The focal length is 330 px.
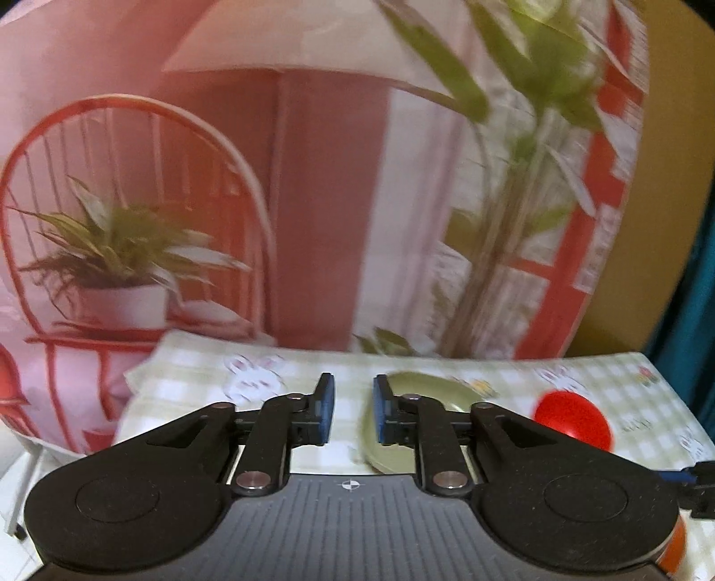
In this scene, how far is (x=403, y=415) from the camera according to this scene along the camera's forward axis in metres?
0.102

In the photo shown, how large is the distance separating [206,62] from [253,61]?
0.148ft

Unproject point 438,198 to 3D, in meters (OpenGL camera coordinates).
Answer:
(0.099, 0.114, -0.357)

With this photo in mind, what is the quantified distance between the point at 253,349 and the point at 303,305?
9.1 centimetres

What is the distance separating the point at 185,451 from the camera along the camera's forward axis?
64 millimetres

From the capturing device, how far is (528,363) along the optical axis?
0.481 metres

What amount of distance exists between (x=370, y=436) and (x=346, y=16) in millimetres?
411

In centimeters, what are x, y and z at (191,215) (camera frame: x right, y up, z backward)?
(-17.4, 9.3, -32.9)

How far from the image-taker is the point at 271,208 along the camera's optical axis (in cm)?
34.2

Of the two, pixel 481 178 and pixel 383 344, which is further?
pixel 383 344

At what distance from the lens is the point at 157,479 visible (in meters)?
0.052

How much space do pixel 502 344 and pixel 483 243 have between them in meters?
0.199

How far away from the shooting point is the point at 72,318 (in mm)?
377

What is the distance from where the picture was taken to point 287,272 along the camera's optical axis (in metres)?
0.404

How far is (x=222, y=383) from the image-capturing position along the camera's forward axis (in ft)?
1.209

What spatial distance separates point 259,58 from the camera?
0.774ft

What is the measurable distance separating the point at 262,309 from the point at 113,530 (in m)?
0.414

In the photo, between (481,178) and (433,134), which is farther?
(481,178)

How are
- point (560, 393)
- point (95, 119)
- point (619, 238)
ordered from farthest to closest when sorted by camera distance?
point (619, 238) > point (560, 393) > point (95, 119)

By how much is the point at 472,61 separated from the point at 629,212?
43.0cm

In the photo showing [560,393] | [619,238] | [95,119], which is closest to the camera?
[95,119]

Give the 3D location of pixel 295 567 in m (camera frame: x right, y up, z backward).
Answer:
(-0.008, -0.040, -0.037)
